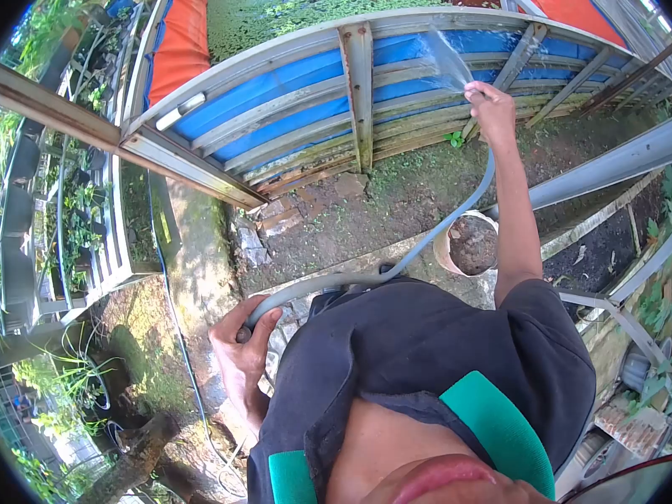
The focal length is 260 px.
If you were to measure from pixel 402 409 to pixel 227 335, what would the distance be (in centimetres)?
20.3

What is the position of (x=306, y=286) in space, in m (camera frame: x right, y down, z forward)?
(-0.037, 0.043, 0.321)

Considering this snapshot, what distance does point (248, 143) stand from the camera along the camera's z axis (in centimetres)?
83.0

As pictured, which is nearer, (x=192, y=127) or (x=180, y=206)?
(x=192, y=127)

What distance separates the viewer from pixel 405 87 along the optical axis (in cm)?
74.9

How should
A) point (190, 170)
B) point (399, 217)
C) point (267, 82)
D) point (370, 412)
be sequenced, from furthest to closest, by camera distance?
point (399, 217)
point (190, 170)
point (267, 82)
point (370, 412)

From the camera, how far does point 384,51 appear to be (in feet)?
1.744

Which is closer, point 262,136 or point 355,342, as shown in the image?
point 355,342

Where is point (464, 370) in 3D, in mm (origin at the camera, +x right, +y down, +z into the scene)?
(102, 95, 171)

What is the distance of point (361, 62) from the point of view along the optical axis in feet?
1.780

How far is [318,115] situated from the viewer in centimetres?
79.9

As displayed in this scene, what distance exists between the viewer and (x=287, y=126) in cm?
81.5

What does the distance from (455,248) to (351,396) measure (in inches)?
40.43

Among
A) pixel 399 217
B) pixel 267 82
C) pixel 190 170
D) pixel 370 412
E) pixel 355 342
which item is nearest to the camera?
pixel 370 412

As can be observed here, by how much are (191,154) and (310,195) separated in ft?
2.504

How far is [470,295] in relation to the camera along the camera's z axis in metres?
1.247

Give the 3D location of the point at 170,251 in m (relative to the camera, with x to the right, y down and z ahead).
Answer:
(-1.084, 0.002, 1.436)

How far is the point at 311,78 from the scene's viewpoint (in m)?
0.598

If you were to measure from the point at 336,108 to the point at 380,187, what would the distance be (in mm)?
650

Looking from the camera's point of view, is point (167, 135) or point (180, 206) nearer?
point (167, 135)

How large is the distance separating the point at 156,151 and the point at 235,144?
0.298 meters

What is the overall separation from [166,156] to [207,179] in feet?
0.875

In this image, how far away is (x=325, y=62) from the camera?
1.755 ft
